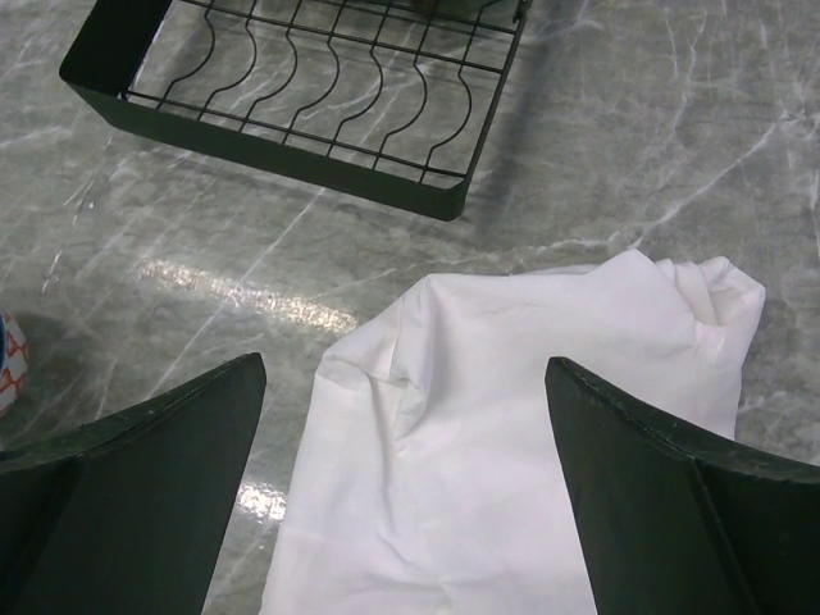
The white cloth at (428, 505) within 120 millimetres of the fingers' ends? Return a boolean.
false
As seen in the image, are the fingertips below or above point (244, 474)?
above
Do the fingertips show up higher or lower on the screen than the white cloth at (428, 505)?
higher
